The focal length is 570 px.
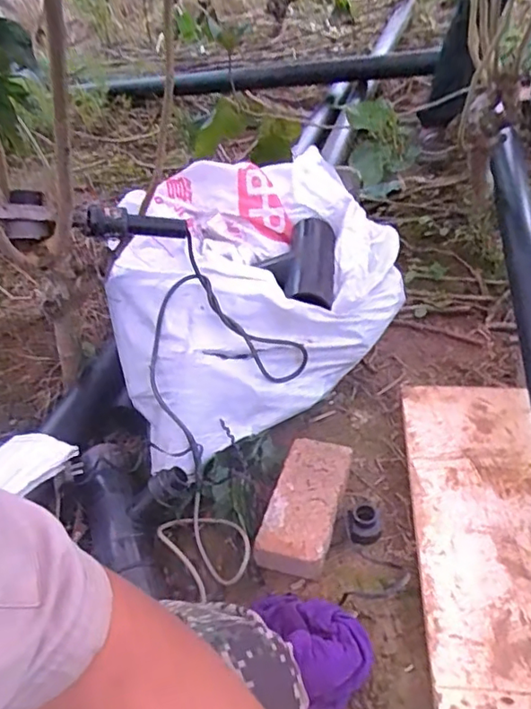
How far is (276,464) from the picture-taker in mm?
1060

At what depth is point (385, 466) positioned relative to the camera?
1041mm

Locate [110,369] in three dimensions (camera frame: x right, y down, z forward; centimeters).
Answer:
(-31.3, 3.0, 114.8)

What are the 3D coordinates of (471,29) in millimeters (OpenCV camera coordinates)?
(553, -874, 1526)

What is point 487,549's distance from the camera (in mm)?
868

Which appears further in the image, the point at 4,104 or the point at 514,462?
the point at 4,104

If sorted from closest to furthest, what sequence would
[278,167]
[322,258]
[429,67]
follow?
[322,258], [278,167], [429,67]

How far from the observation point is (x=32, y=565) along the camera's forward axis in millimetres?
279

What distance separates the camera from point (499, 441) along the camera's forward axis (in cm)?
102.9

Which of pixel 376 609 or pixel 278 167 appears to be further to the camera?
pixel 278 167

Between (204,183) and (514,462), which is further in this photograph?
(204,183)

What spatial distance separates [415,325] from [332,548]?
0.628 metres

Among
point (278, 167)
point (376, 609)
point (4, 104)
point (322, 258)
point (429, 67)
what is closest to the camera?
point (376, 609)

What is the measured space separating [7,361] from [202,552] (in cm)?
69.8

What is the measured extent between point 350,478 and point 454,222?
88.5 cm

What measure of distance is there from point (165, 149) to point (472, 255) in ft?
4.696

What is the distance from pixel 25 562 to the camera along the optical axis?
0.278 metres

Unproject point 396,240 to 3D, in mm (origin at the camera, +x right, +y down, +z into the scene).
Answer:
(264, -230, 1140)

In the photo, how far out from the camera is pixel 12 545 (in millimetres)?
281

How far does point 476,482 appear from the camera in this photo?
3.158 ft

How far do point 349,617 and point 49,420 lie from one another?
655 millimetres

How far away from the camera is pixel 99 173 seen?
7.182 feet

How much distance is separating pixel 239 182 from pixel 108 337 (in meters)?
0.466
